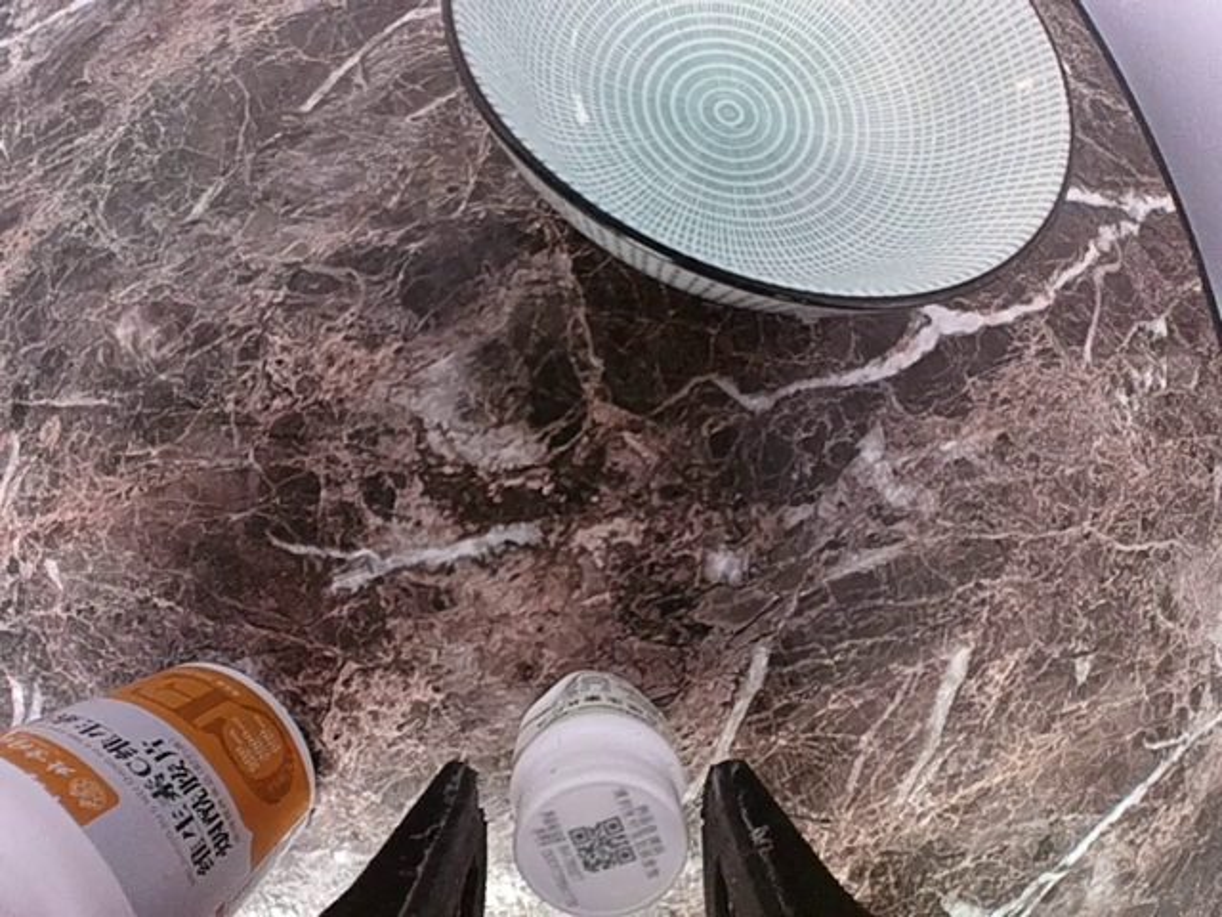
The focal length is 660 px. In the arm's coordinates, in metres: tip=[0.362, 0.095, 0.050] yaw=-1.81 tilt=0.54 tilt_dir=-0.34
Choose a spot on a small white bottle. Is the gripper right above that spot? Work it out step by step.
Small white bottle: pixel (596, 788)
Spot straight below the gripper: (596, 792)
Offset right in the picture ≈ 0.000 m
Offset up in the picture ≈ 0.006 m
Picture right, in the arm's axes = (cos(yaw), sin(yaw)) = (cos(-1.81), sin(-1.81)) = (-0.237, -0.972)
Picture up, in the arm's axes = (-sin(yaw), cos(yaw)) = (0.972, -0.237)
Move = offset right · picture right + offset up · picture up = 0.000 · (-0.237, -0.972) + 0.006 · (0.972, -0.237) = (0.006, -0.001) m
Goal = tip + move = (0.362, 0.095) + (0.006, -0.001) = (0.368, 0.094) m
Distance to move = √(0.006² + (-0.001)²) = 0.006 m
Lined up (within 0.02 m)? 0.006 < 0.02, so yes
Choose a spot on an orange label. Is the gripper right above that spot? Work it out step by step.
Orange label: pixel (210, 707)
Spot straight below the gripper: (596, 792)
Offset right in the picture ≈ -0.073 m
Offset up in the picture ≈ 0.006 m
Picture right, in the arm's axes = (cos(yaw), sin(yaw)) = (cos(-1.81), sin(-1.81)) = (-0.237, -0.972)
Picture up, in the arm's axes = (-sin(yaw), cos(yaw)) = (0.972, -0.237)
Move = offset right · picture right + offset up · picture up = -0.073 · (-0.237, -0.972) + 0.006 · (0.972, -0.237) = (0.023, 0.070) m
Goal = tip + move = (0.362, 0.095) + (0.023, 0.070) = (0.385, 0.165) m
Distance to move = √(0.023² + 0.070²) = 0.074 m
Lined up (within 0.02 m)? 0.074 ≥ 0.02, so no
